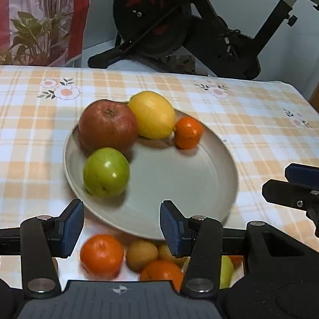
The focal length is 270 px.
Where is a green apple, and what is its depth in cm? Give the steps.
Location: (106, 172)
Opposite edges: (106, 147), (106, 198)
Size in the image = 198 − 147 = 51 px
Actual size ≈ 4.9 cm
Depth = focal length × actual size / size in the image = 270 × 4.9 / 51 = 25.9 cm
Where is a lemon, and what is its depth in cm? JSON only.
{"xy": [151, 118], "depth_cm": 31.1}
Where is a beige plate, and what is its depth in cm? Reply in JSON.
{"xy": [180, 179], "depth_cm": 30.2}
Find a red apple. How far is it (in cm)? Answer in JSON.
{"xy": [106, 125], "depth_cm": 27.4}
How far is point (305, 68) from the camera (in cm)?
112.1
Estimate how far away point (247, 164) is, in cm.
34.1
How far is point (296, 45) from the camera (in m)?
1.099
